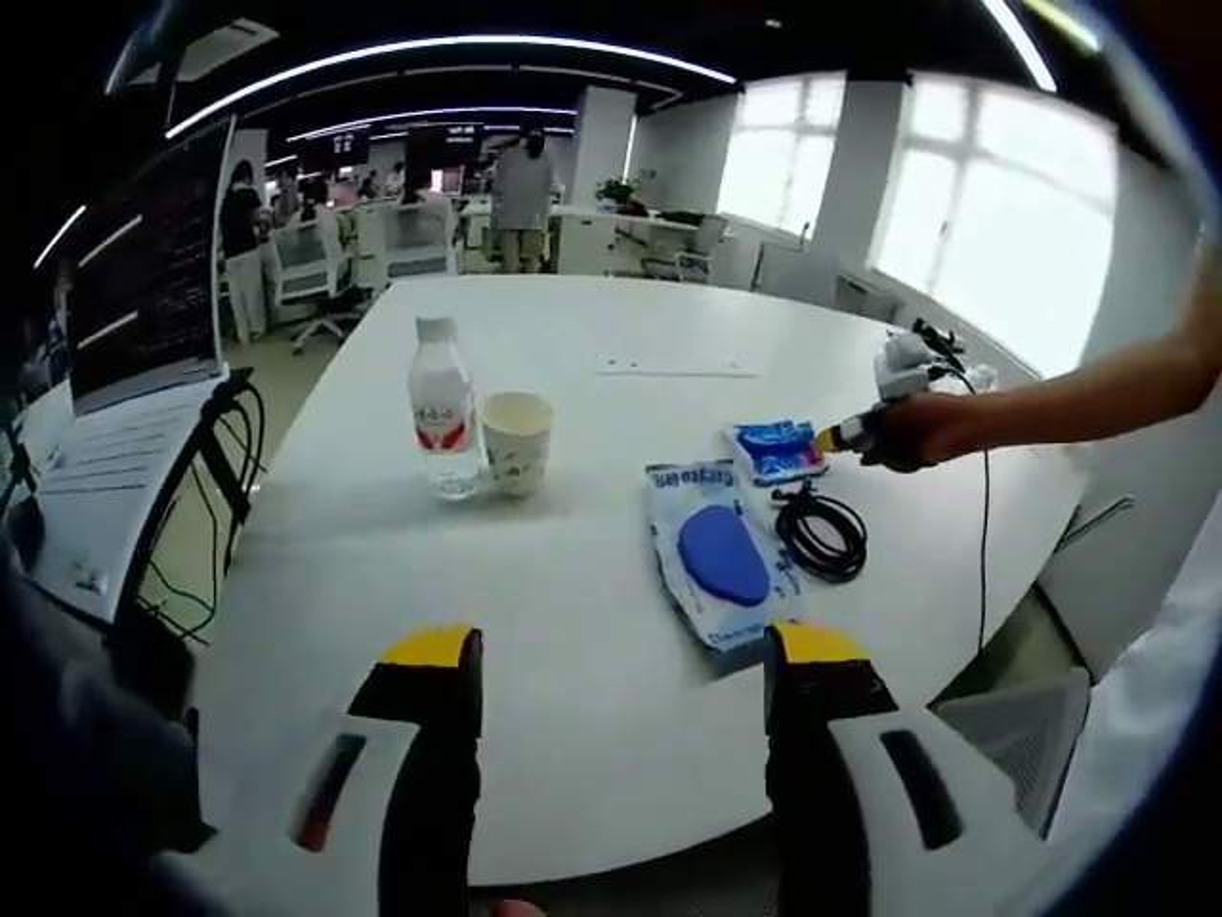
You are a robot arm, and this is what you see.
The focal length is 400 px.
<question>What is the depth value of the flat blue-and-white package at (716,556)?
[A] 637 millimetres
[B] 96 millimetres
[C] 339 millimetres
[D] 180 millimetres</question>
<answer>[C] 339 millimetres</answer>
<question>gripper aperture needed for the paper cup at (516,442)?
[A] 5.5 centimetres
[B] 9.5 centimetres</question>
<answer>[A] 5.5 centimetres</answer>
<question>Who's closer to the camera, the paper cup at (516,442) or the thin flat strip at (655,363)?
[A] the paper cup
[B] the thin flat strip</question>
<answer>[A] the paper cup</answer>
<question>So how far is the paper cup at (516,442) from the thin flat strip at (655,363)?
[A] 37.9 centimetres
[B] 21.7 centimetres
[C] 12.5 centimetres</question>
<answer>[A] 37.9 centimetres</answer>
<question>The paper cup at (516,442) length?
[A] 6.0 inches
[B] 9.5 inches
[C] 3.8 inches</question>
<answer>[C] 3.8 inches</answer>
